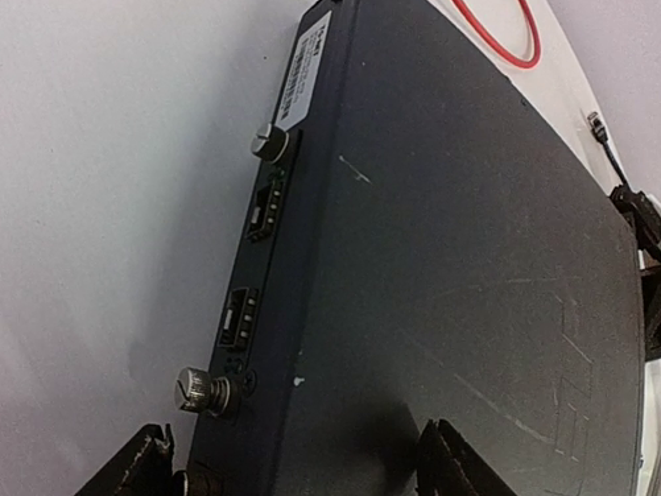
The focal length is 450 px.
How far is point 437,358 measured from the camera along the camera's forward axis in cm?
11.1

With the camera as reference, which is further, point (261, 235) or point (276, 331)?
point (261, 235)

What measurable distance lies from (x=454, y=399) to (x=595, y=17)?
556 millimetres

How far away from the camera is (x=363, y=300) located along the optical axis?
10.0cm

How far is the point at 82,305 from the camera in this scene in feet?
0.325

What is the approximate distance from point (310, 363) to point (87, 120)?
0.287ft

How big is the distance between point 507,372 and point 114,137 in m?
0.136

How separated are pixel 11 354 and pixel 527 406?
152 mm

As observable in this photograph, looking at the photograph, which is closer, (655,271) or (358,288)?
(358,288)

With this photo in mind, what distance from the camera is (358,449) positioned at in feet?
0.294

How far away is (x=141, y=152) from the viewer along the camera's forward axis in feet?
0.382

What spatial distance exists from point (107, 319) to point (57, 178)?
0.039 m

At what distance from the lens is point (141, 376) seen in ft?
0.345

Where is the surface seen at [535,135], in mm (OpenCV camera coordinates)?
(91, -48, 181)

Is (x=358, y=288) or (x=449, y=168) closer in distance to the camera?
(x=358, y=288)

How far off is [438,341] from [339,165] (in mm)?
51

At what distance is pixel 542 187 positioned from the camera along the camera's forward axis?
17.4 cm

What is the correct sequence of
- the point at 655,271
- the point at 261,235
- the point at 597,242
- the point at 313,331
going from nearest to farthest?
the point at 313,331 < the point at 261,235 < the point at 597,242 < the point at 655,271

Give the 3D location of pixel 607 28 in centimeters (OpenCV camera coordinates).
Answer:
(35.4, -26.5, 44.4)

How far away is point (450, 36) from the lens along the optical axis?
0.153m

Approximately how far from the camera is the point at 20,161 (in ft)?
0.309

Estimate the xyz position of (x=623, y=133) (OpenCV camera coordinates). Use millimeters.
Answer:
(385, -140, 490)

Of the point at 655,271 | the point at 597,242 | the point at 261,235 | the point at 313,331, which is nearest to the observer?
the point at 313,331
